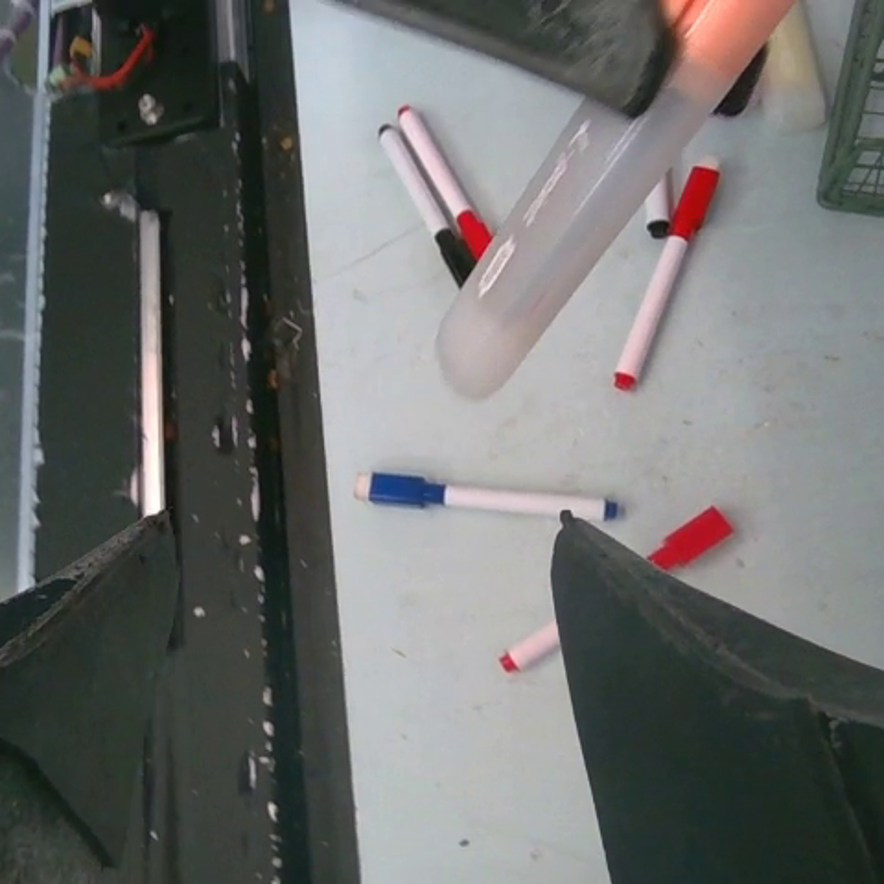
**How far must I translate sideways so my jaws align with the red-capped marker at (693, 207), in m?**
right 0.142 m

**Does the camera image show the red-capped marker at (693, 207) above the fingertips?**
yes

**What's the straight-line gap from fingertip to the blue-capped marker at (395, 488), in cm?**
19.8 cm

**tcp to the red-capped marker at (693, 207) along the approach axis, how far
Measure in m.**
0.214 m

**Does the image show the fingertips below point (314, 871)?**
no

